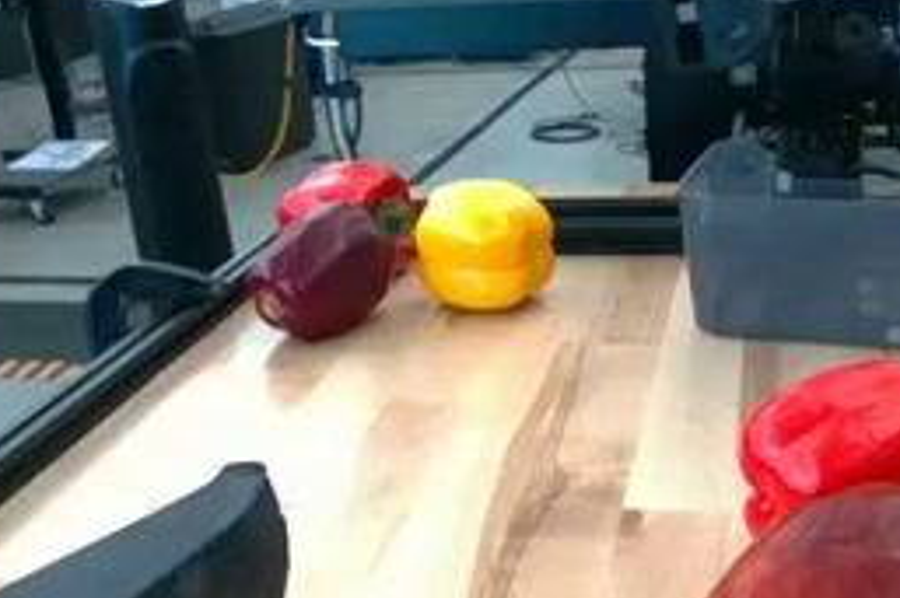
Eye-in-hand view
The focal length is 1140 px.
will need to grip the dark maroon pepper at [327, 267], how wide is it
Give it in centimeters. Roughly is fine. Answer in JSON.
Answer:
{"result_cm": 8}
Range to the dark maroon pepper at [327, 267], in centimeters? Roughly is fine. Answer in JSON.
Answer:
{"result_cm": 65}
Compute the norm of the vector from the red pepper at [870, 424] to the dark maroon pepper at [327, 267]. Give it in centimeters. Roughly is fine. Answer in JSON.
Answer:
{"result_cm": 36}
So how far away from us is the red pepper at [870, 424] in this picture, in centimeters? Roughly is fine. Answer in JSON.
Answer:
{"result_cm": 39}
